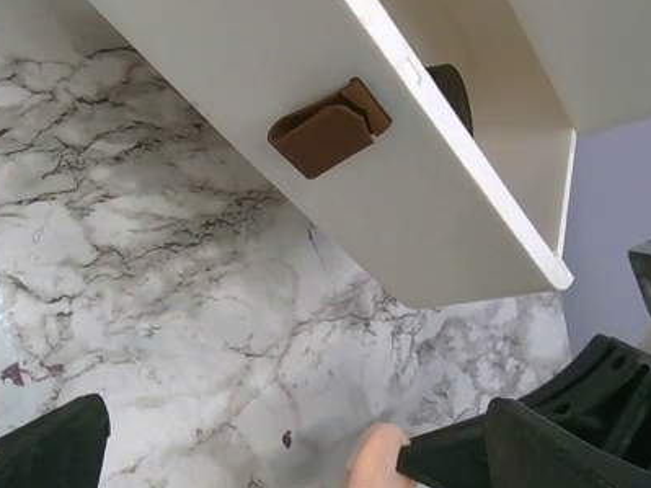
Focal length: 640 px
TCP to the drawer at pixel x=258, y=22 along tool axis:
11.0cm
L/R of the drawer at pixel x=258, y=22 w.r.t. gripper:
left
